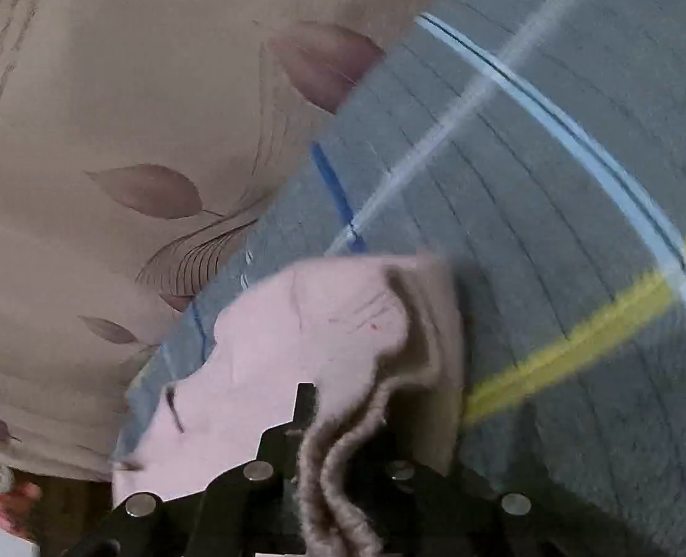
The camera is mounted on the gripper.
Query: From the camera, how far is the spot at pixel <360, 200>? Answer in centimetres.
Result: ~18.9 centimetres
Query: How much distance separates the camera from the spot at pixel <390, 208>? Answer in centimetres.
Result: ~16.8 centimetres
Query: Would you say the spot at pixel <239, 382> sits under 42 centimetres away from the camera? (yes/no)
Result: yes
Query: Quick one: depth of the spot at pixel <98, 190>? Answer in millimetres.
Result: ~239 millimetres
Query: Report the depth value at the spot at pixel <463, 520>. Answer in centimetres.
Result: ~6.2 centimetres
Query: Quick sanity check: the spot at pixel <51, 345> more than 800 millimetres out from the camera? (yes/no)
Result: no
